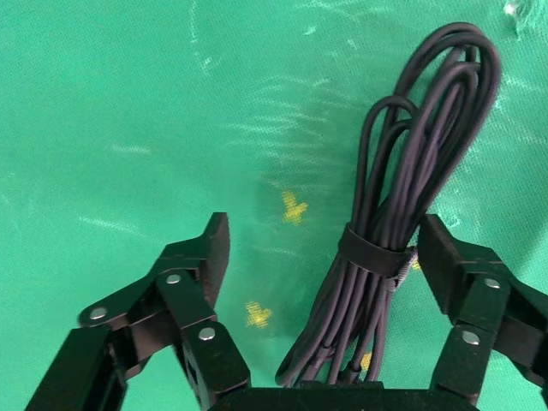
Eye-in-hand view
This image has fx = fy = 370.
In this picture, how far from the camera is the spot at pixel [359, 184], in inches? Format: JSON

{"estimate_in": 6.3}

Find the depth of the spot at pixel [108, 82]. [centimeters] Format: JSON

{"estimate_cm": 18.0}

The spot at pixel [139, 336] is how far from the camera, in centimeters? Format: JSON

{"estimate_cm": 10.8}

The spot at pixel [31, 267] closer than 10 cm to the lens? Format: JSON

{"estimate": false}

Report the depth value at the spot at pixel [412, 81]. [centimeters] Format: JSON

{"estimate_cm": 14.7}

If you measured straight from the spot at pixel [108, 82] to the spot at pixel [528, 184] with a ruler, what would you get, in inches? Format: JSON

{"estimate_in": 7.8}

